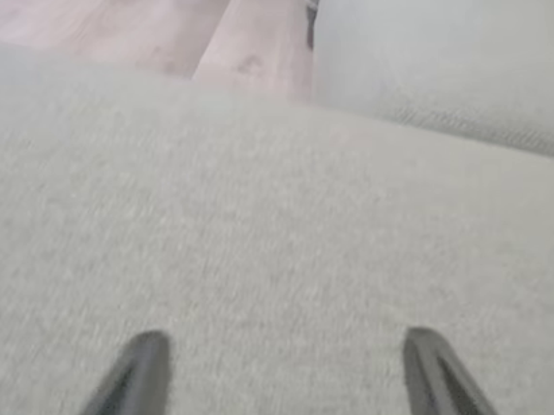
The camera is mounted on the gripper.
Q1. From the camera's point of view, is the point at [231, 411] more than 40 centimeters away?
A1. no

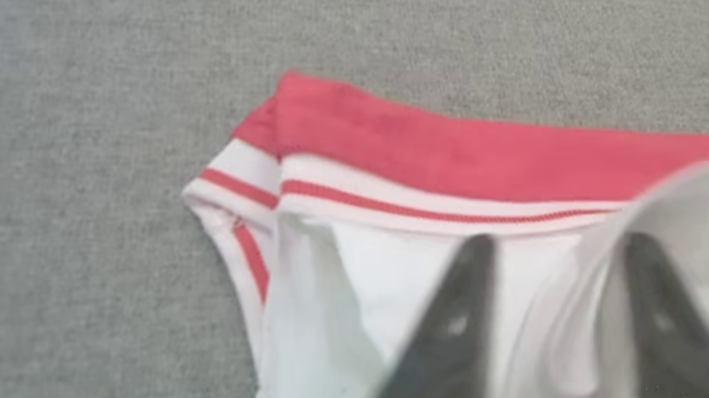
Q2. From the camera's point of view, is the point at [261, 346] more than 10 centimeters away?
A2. yes

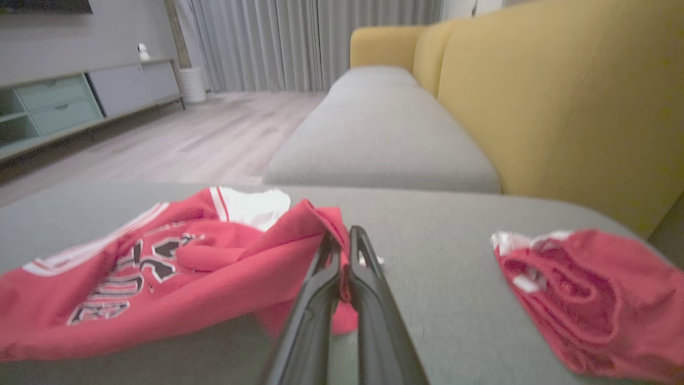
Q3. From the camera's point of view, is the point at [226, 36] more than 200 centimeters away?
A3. yes

